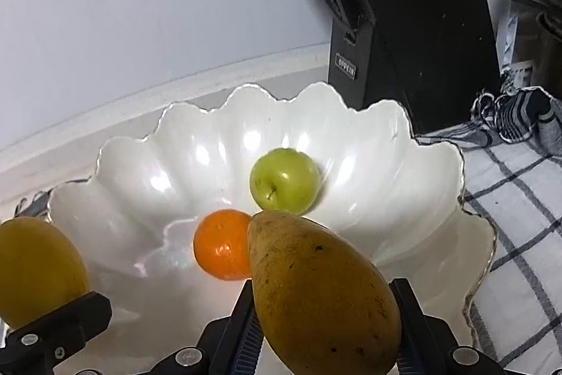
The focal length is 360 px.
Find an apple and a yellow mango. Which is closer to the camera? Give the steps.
Apple: at (284, 181), depth ≈ 23.2 cm
Yellow mango: at (321, 306), depth ≈ 8.3 cm
Compare the depths: 8.3 < 23.2
Closer: yellow mango
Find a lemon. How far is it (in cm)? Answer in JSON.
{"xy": [30, 268], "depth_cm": 10.8}
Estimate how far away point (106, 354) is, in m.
0.175
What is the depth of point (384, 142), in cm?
24.2
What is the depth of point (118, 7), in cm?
26.9
